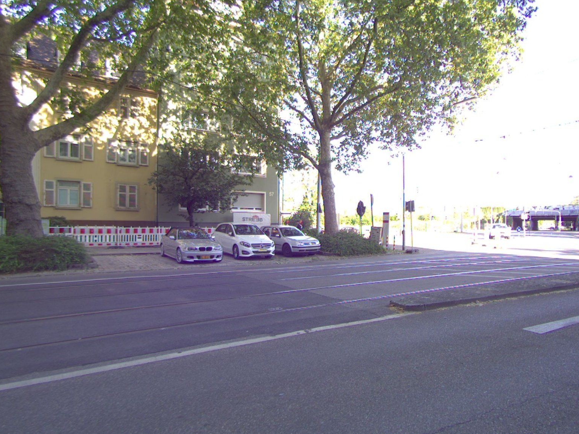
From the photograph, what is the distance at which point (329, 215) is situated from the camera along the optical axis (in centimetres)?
2090

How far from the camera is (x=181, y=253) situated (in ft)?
46.6

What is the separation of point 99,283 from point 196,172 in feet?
65.9

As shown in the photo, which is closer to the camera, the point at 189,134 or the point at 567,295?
the point at 567,295

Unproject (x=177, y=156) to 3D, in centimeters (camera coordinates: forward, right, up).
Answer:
(2246, -675, 348)

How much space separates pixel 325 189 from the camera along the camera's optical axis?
21.2m

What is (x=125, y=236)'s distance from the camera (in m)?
19.7

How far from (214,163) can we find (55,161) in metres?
9.77

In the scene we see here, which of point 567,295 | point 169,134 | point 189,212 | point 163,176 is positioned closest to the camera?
point 567,295

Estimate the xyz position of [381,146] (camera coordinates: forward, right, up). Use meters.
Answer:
(25.40, 6.29, 4.60)

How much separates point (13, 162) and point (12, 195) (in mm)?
1068

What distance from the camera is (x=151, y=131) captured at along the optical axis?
87.1ft

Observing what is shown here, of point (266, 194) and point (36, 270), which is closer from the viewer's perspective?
point (36, 270)

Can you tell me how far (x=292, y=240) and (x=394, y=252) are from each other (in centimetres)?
545

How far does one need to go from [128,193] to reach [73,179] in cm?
335

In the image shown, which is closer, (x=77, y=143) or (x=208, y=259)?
(x=208, y=259)

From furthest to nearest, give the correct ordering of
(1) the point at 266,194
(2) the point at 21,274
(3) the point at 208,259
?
(1) the point at 266,194, (3) the point at 208,259, (2) the point at 21,274

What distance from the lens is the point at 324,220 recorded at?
2092cm

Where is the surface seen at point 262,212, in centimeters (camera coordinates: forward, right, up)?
(2997, -211, 37)

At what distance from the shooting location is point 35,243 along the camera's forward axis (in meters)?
12.2

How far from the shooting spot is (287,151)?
20676 mm

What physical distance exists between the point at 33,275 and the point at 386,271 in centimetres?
982

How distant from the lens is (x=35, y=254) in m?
11.7
